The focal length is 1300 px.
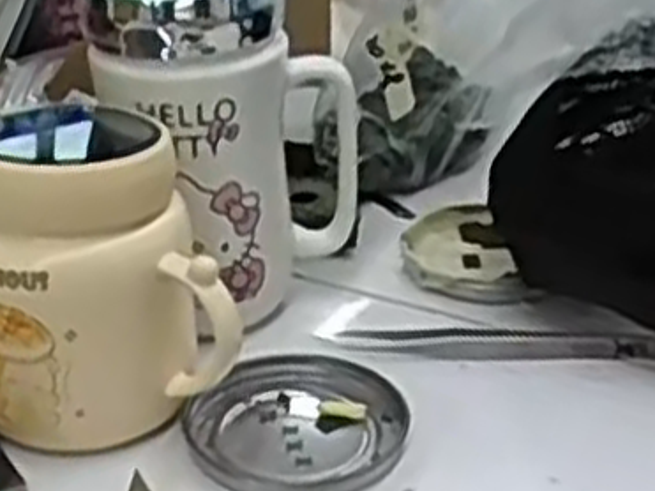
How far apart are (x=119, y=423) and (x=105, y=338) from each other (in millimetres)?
36

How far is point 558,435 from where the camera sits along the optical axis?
467mm

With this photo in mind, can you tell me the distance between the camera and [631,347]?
20.15 inches

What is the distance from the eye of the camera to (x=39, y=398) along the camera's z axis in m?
0.436

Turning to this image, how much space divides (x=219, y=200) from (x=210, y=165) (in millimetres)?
15

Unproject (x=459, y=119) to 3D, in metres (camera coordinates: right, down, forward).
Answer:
(0.063, -0.060, 0.635)

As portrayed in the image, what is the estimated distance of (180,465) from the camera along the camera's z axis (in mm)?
445

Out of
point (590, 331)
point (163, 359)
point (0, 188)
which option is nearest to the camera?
point (0, 188)

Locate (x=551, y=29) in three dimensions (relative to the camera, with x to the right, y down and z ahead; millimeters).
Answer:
(97, -94, 579)

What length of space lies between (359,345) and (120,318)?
116 millimetres

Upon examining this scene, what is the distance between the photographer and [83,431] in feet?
1.457

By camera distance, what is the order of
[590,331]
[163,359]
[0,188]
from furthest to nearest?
[590,331] > [163,359] > [0,188]

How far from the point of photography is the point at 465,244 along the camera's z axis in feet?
1.976

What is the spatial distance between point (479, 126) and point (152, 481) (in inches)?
10.55

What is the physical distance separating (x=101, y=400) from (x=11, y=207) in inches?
2.90

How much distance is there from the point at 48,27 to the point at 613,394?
326mm

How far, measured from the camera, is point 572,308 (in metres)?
0.518

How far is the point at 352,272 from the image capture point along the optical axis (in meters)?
0.576

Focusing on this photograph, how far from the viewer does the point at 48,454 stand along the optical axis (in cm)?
45.0

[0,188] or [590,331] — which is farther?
[590,331]

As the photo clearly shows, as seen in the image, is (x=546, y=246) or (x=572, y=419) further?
(x=546, y=246)

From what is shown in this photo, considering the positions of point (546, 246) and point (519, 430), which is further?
point (546, 246)

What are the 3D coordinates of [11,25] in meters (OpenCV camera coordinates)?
(-0.146, -0.102, 0.594)
